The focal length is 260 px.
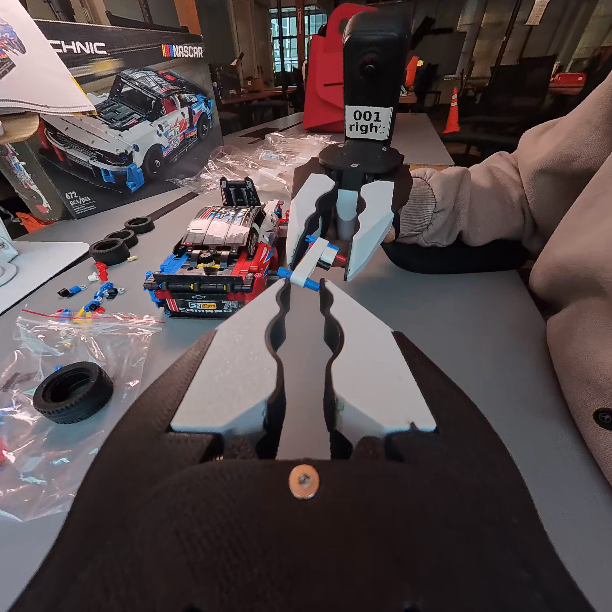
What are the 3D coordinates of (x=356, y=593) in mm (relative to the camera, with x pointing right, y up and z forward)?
(8, -42, 38)

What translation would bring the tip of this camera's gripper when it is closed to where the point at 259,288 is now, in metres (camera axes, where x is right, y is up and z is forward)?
(-0.046, 0.003, 0.102)

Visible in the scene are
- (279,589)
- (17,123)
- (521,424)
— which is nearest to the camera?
(279,589)

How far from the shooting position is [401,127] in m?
1.03

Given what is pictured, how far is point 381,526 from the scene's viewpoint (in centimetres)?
4.5

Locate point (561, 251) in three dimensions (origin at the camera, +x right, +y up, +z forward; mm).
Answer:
(233, 49, 234)

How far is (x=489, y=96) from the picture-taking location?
311.9 cm

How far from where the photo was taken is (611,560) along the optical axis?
13.4cm

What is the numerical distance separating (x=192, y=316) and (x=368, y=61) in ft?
0.88

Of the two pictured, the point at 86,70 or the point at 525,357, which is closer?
the point at 525,357

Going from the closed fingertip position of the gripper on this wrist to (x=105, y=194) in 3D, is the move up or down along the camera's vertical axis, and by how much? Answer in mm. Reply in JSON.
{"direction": "up", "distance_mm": 203}

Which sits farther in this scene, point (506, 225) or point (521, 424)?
point (506, 225)

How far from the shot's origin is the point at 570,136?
0.26 meters

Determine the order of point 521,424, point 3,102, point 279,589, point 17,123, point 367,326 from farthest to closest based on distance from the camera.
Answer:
point 17,123, point 3,102, point 521,424, point 367,326, point 279,589

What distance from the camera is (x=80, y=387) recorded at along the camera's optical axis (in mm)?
216

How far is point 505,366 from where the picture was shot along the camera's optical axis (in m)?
0.23

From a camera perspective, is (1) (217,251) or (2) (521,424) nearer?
(2) (521,424)

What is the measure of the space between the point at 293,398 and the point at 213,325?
12.1 cm

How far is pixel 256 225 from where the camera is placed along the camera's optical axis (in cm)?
31.0

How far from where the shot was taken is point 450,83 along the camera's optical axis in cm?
478.7

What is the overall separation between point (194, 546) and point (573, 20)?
24.524ft

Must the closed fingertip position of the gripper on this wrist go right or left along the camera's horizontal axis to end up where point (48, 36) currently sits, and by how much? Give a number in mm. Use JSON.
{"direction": "left", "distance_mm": 378}

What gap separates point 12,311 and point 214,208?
9.98 inches

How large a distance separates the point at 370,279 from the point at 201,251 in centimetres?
20.2

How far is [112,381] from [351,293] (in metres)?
0.25

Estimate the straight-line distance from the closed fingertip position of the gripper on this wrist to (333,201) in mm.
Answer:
98

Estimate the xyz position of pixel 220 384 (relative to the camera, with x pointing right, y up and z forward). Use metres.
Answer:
(-0.025, -0.023, 0.074)
